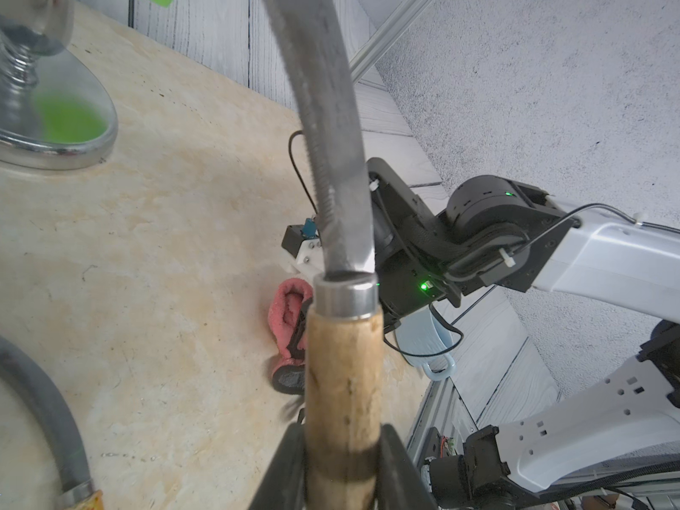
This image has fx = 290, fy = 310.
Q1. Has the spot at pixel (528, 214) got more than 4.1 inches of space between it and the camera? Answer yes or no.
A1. Yes

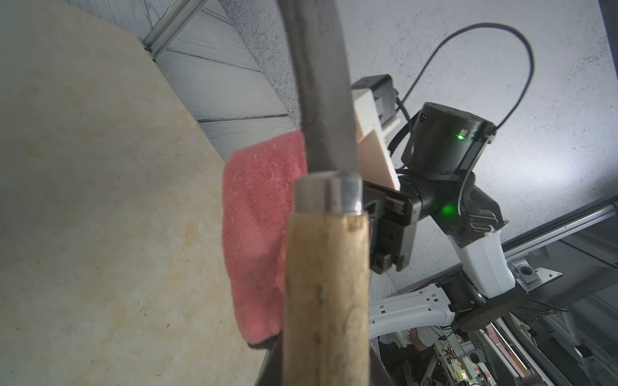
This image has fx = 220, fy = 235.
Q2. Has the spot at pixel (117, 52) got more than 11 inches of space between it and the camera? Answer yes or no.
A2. Yes

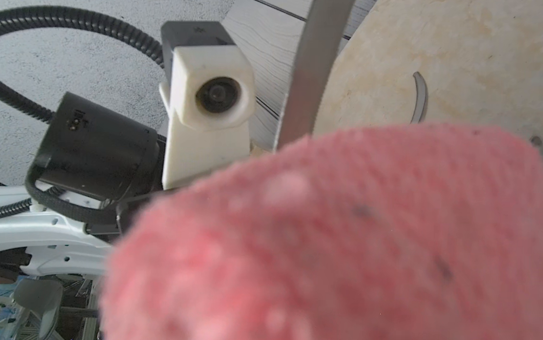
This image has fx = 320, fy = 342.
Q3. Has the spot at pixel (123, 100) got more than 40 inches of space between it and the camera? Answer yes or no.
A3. No

